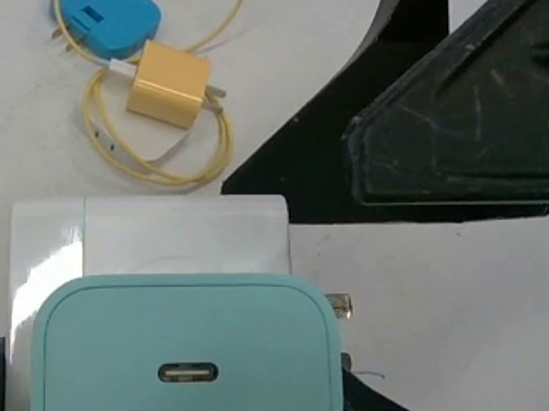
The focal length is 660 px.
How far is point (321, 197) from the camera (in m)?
0.194
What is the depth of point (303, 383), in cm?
8.8
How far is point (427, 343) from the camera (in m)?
0.408
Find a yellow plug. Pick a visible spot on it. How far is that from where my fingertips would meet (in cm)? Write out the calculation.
Where the fingertips would meet: pixel (159, 346), depth ~ 14.8 cm
Yellow plug: pixel (172, 78), depth ~ 38.5 cm
Forward = object depth - fingertip depth = 38.5 - 14.8 = 23.7 cm
Right of the fingertips ~ -0.6 cm
Down from the fingertips ~ -11.9 cm
Straight-line distance = sqrt(forward**2 + right**2 + down**2) = sqrt(23.7**2 + (-0.6)**2 + (-11.9)**2) = 26.5 cm
